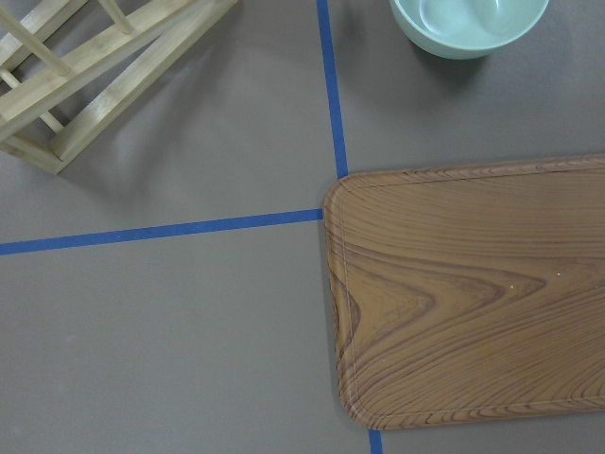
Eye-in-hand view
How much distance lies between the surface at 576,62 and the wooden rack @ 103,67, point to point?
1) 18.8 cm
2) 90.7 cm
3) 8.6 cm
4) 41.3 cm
4
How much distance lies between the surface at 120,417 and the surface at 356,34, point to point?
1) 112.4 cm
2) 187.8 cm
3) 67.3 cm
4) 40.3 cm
4
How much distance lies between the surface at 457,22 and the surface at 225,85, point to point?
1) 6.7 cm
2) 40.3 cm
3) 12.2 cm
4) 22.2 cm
4
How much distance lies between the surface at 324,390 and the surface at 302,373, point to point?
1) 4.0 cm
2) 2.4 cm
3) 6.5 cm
2
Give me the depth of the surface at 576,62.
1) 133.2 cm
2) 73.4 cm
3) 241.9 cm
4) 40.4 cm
4
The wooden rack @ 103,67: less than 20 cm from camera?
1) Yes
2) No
2
